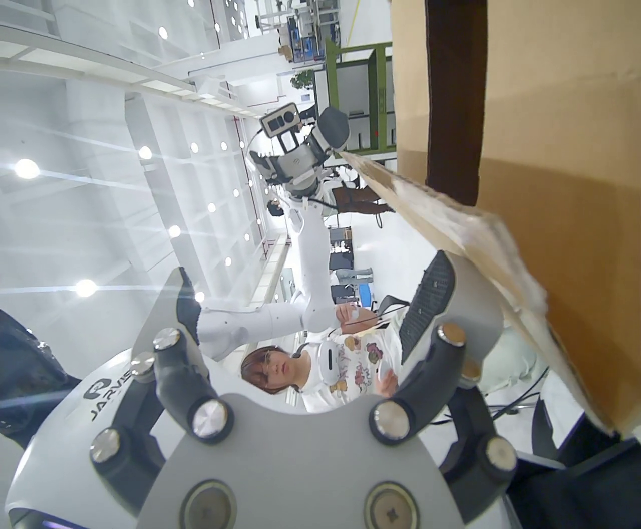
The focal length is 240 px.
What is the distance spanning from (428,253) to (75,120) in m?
4.829

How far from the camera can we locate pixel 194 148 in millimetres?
5402

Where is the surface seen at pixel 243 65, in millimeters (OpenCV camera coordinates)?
(-1592, -4303, 5297)

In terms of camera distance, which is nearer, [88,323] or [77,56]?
[77,56]

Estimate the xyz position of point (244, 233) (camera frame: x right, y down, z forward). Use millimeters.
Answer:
(-2026, -568, 6990)

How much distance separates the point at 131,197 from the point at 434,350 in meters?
5.223

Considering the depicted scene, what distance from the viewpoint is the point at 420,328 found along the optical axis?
0.266ft

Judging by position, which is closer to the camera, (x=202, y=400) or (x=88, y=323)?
(x=202, y=400)

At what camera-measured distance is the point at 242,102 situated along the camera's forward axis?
647.5 centimetres

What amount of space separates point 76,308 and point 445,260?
182.16 inches

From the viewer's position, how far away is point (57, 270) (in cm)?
301.3

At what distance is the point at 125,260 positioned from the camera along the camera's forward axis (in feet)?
13.030

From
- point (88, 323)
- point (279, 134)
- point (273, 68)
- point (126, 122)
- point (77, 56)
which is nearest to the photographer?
point (279, 134)

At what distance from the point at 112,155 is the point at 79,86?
39.87 inches

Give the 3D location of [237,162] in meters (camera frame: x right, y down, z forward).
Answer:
(-2.211, -2.643, 6.886)

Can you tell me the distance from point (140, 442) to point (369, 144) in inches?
80.02

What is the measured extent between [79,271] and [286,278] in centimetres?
459.2

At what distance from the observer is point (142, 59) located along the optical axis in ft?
12.288

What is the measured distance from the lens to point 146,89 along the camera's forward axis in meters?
4.095

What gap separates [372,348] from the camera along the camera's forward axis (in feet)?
3.004

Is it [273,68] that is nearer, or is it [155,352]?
[155,352]

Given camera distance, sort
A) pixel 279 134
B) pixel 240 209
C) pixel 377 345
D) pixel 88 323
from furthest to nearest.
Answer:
pixel 240 209 > pixel 88 323 > pixel 377 345 > pixel 279 134

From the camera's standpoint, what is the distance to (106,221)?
12.045ft
